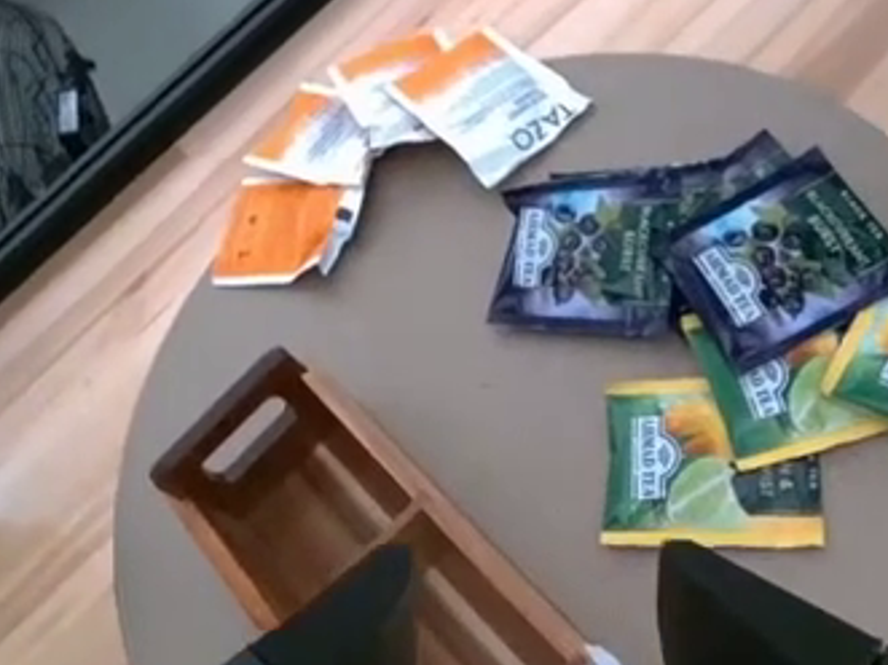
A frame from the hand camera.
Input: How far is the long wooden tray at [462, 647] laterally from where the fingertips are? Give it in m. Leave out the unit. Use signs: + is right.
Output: -0.011
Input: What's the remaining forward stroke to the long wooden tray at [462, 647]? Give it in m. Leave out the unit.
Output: 0.174
